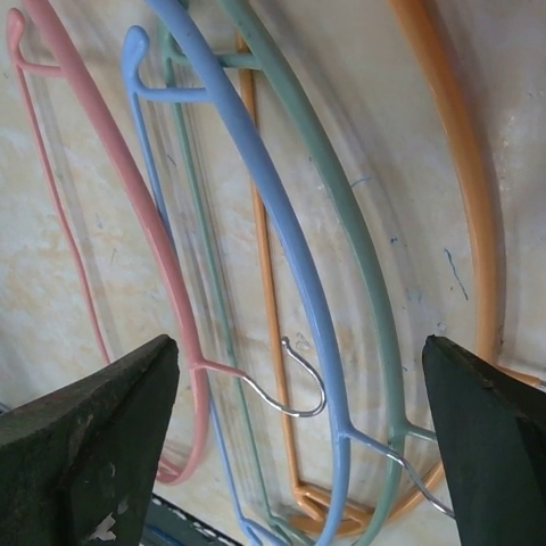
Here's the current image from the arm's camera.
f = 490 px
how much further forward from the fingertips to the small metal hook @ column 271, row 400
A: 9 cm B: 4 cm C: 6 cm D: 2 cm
C
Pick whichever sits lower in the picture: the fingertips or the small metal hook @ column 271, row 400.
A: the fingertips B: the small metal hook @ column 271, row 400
B
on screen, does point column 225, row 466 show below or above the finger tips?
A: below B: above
A
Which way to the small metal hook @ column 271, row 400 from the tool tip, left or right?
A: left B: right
A
